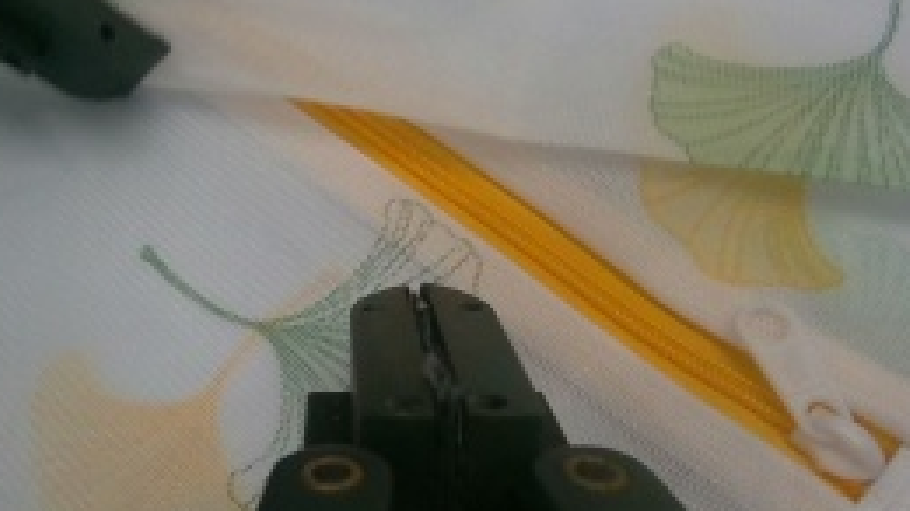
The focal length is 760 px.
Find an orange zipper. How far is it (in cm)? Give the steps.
Location: (558, 264)
Endpoints: (335, 105), (792, 424)
Apparent span = √((792 - 335)² + (424 - 105)²) = 557 px
Physical span ≈ 9.3 cm
Depth = focal length × physical span / apparent span = 760 × 9.3 / 557 = 12.7 cm
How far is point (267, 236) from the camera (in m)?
0.136
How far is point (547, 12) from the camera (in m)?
0.146
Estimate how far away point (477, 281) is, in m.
0.125
